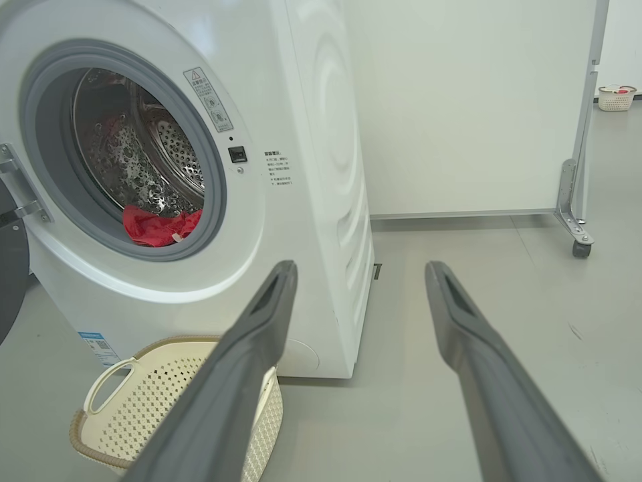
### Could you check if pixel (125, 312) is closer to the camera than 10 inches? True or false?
false

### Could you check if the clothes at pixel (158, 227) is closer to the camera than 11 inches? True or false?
false

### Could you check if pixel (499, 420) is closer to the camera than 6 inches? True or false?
true

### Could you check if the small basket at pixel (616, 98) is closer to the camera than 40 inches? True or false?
false

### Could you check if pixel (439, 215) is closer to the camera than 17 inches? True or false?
false

